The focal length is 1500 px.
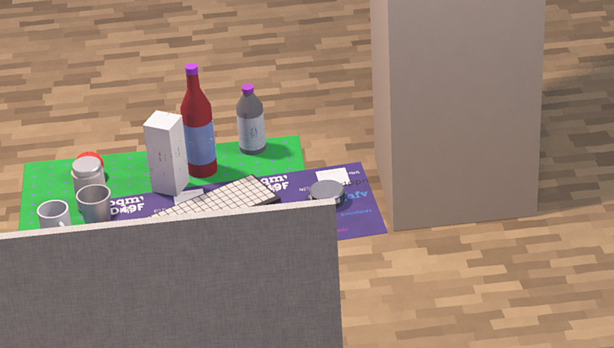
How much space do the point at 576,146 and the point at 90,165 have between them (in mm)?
2198

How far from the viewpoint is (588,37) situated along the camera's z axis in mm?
5865

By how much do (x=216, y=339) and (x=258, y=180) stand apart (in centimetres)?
62.3

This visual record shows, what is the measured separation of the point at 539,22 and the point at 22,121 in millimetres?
2065

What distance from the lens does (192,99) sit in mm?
3635

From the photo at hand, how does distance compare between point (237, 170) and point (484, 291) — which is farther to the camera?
point (484, 291)

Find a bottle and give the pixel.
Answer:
(250, 122)

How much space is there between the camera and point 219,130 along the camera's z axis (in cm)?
544.6

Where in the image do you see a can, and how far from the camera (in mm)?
(328, 191), 3609 mm

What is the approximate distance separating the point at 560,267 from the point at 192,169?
146.5 centimetres

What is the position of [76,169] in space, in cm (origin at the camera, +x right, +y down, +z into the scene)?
(-55.0, -1.1, 358.4)

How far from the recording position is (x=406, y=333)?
4465 millimetres

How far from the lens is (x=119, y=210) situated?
3.649m

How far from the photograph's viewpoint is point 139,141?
541.5 centimetres

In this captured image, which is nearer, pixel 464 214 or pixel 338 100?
pixel 464 214

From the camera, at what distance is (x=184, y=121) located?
12.026 feet

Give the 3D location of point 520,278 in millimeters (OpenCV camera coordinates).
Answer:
(660, 322, 4654)

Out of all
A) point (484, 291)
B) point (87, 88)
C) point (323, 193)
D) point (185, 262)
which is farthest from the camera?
point (87, 88)

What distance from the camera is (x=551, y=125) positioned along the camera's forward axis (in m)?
5.361
